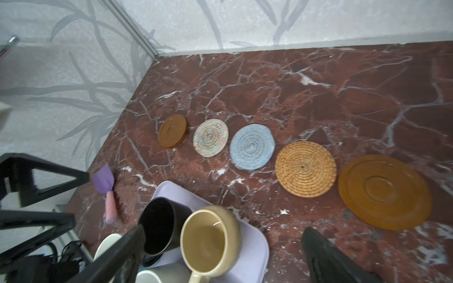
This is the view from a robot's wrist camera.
Do I correct left or right to get aligned with the tan rattan coaster near x=305, y=168?
right
how far left or right do the fingers have to go to be in line with the amber-brown coaster near x=384, y=192
(Unit: meters) Digits only. Count right as positive.
0.262
Can you confirm the black cup lies to the right of the end effector? Yes or no?
No
